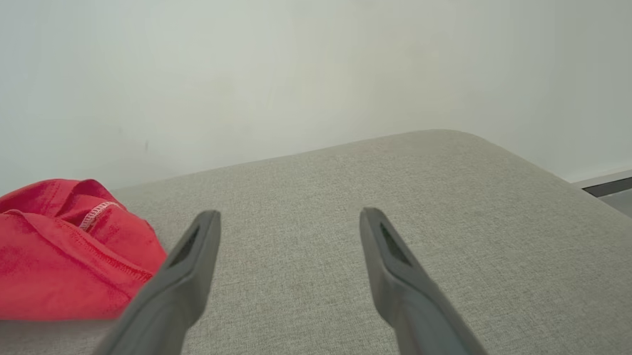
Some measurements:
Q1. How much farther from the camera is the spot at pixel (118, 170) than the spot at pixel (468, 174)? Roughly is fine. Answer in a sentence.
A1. From the viewpoint, the spot at pixel (118, 170) is farther than the spot at pixel (468, 174) by approximately 240 mm.

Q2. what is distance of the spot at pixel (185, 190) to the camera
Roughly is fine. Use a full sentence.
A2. The distance between the camera and the spot at pixel (185, 190) comes out to 407 mm.

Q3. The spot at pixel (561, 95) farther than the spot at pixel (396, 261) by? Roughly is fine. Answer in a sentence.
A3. The spot at pixel (561, 95) is farther from the camera than the spot at pixel (396, 261) by 630 mm.

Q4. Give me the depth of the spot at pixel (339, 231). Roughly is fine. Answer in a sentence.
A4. Relative to the camera, the spot at pixel (339, 231) sits at a depth of 297 mm.

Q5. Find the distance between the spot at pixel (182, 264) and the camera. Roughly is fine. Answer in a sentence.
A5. Along the camera's viewing axis, the spot at pixel (182, 264) is 84 mm out.

